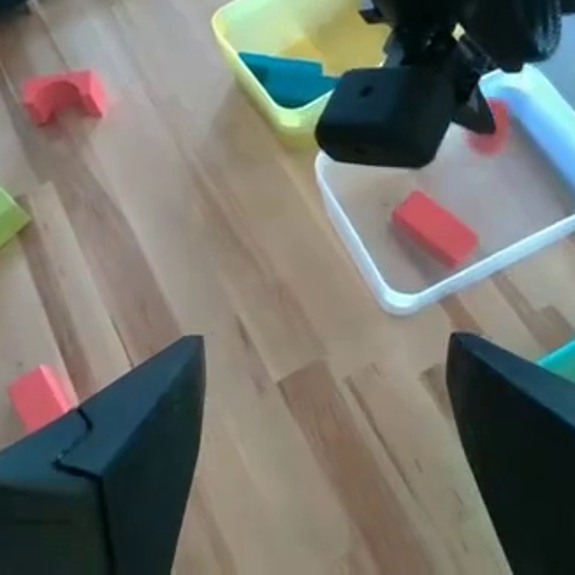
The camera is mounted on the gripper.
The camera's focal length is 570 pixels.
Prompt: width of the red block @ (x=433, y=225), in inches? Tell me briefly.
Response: It's about 1.3 inches across.

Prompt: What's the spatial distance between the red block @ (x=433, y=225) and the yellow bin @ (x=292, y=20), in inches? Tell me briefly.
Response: My estimate is 9.4 inches.

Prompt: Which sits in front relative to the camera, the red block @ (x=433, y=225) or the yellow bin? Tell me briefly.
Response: The red block, I think.

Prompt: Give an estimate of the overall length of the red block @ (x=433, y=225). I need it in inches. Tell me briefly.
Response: Around 2.5 inches long.

